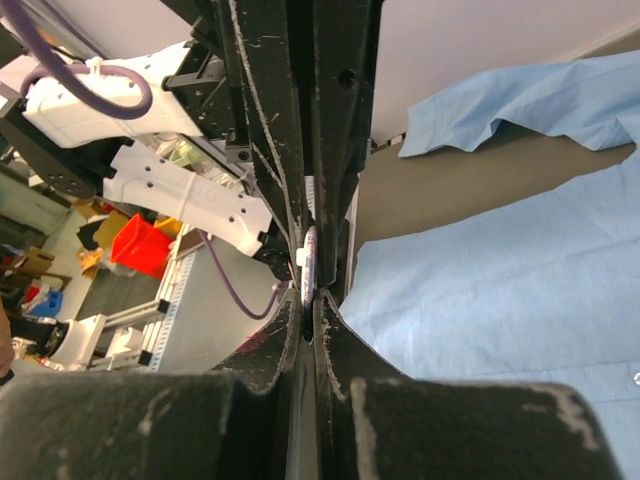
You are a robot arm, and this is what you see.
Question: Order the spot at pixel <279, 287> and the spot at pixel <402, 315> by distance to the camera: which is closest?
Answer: spot at pixel <402, 315>

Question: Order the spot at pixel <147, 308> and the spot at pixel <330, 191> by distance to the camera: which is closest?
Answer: spot at pixel <330, 191>

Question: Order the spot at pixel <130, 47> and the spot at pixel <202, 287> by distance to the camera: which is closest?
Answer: spot at pixel <130, 47>

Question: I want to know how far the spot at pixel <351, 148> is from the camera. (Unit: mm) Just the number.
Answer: 187

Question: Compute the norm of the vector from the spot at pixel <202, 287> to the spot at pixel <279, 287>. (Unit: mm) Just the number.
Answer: 247

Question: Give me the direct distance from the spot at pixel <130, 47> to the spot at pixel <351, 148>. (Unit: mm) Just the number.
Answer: 633

